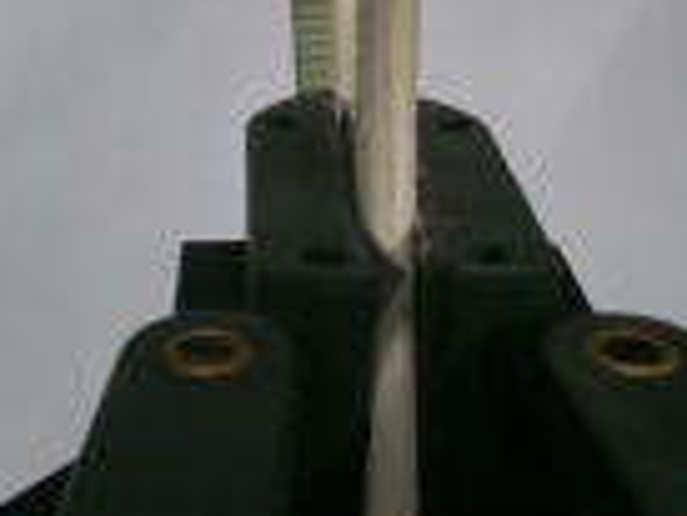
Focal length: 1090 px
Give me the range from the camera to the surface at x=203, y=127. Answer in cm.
26.2
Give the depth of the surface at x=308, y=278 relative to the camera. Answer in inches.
3.3
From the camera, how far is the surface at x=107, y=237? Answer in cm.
24.7
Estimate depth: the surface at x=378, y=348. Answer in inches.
3.6
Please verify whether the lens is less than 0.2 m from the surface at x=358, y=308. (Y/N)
Y.
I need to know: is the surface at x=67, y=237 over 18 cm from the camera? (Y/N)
Y.
